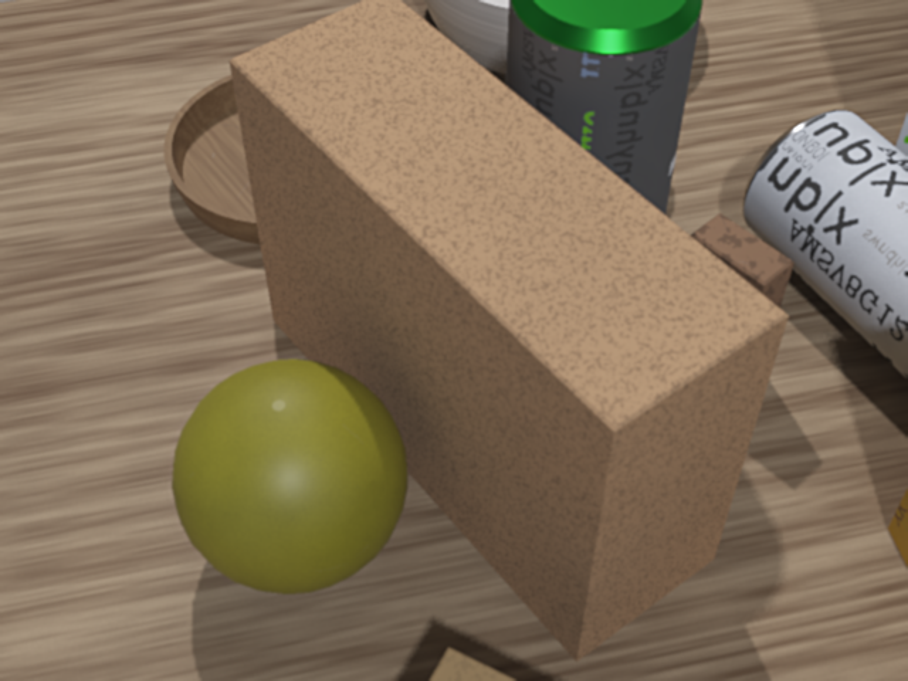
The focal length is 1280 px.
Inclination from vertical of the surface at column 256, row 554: 15 deg
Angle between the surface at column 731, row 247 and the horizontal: 1 deg
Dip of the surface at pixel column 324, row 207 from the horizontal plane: 90 deg
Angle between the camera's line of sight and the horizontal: 50 deg
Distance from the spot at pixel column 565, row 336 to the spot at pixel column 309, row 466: 8 centimetres
